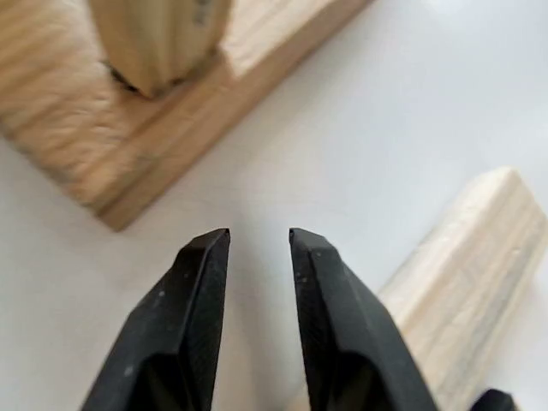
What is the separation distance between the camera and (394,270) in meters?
0.12

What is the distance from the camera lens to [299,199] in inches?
4.64

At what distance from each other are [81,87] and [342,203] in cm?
10.9

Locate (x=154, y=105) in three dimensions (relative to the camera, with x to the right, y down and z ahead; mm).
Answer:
(-39, -39, 89)

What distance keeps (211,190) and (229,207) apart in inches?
0.40

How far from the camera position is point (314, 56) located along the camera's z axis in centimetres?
14.3

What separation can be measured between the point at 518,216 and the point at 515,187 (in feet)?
0.05

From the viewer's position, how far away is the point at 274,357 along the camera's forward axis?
0.10 meters

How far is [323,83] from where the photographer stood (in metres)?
0.14

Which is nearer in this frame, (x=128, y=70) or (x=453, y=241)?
(x=128, y=70)

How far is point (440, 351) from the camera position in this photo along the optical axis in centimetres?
9.9

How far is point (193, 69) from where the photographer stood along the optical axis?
9.5 centimetres

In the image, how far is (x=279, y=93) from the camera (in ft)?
0.43

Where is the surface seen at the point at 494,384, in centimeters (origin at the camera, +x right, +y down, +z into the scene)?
(9.8, 7.1, 11.1)

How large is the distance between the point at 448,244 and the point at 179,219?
0.11 m

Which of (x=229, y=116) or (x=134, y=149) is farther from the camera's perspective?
(x=229, y=116)

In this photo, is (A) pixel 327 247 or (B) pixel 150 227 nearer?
(A) pixel 327 247
